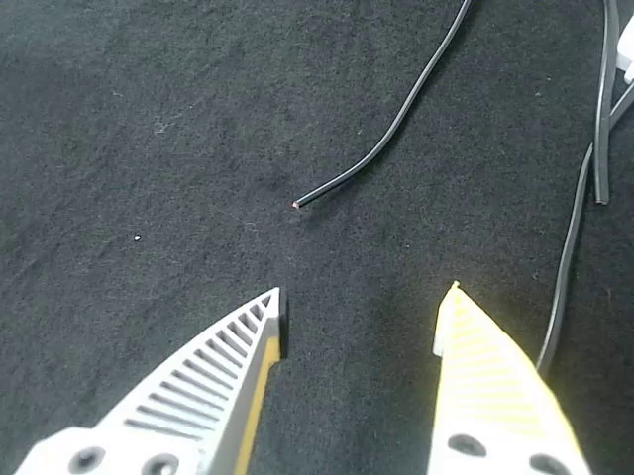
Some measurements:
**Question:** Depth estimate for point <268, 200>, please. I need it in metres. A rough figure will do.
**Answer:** 0.19 metres

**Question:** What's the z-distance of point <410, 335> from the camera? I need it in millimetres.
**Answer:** 162 millimetres

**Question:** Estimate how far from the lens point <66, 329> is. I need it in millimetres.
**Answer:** 183 millimetres

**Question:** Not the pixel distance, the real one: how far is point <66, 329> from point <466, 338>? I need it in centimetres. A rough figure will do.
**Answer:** 16 centimetres

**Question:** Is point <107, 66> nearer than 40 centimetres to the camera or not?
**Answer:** yes

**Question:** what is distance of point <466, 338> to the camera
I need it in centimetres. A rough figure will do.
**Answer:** 11 centimetres

